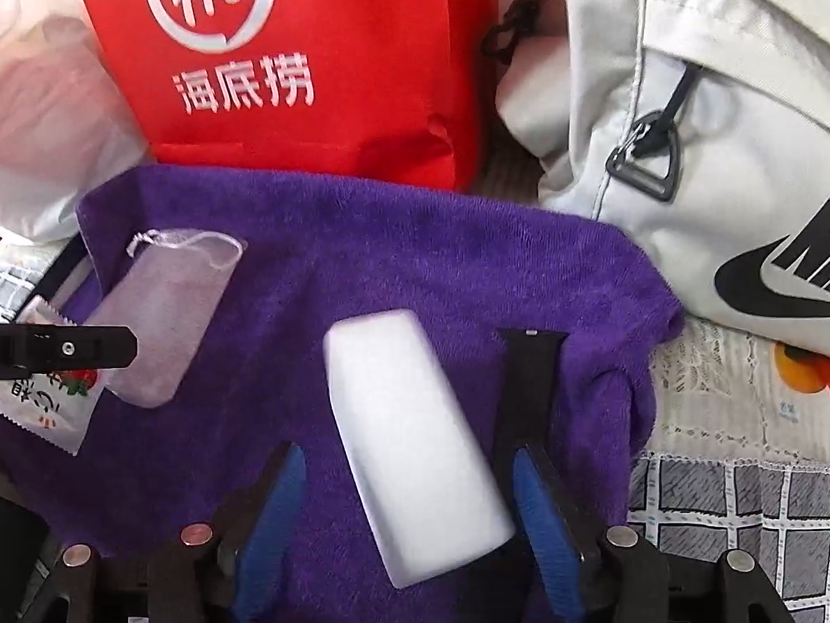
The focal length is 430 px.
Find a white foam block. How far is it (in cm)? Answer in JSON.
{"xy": [436, 513], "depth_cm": 10.6}
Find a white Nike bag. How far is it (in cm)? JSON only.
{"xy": [715, 161], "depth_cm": 13.1}
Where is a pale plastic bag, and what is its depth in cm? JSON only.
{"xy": [170, 293], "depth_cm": 21.2}
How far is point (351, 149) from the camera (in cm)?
20.1
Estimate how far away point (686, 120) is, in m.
0.130
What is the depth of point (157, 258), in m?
0.229
